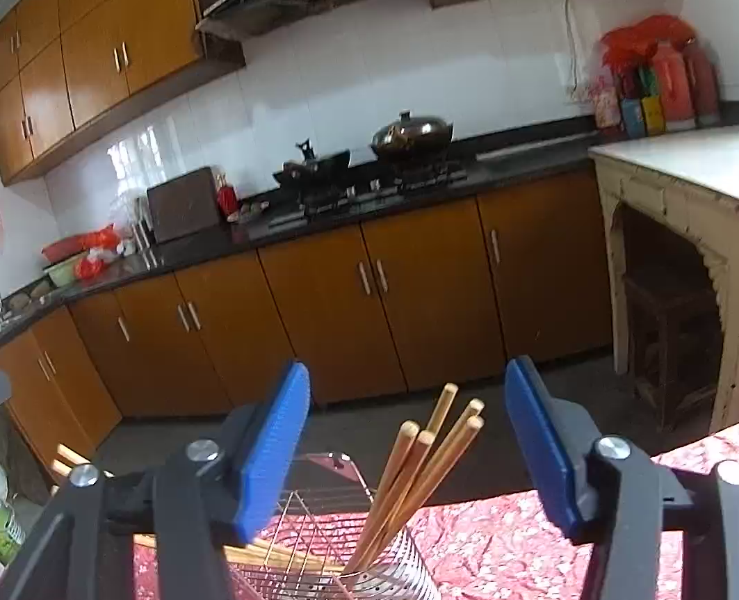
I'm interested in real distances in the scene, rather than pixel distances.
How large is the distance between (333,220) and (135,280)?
2.941 ft

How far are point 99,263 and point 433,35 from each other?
6.579 feet

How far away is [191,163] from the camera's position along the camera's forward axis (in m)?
1.940

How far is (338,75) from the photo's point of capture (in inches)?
66.32

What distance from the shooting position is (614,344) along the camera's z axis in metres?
1.328

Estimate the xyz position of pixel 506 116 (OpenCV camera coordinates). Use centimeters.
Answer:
(58.3, -78.8, 165.3)

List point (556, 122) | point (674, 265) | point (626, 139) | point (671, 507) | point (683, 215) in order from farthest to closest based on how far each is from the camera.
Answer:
point (556, 122) > point (626, 139) > point (674, 265) > point (683, 215) > point (671, 507)

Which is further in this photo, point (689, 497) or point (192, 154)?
point (192, 154)

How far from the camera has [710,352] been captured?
0.915 metres

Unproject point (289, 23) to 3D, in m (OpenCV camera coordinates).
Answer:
(-0.388, -1.218, 1.603)

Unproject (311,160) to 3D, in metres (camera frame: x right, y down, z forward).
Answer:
(-0.215, -0.499, 1.483)

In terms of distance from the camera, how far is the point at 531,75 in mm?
1561

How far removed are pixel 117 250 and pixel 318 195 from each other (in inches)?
51.73

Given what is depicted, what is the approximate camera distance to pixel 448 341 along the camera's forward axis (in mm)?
1486

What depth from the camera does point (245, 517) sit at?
6.9 cm

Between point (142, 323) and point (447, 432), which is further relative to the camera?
point (142, 323)

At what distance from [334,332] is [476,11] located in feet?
4.789

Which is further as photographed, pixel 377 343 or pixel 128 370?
pixel 128 370

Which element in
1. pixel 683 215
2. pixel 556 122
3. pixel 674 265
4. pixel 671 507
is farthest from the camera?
pixel 556 122

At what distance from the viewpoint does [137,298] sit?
160.4cm

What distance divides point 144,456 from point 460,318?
4.895ft

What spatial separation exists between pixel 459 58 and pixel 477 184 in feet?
2.466

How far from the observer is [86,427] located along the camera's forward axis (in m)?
1.686
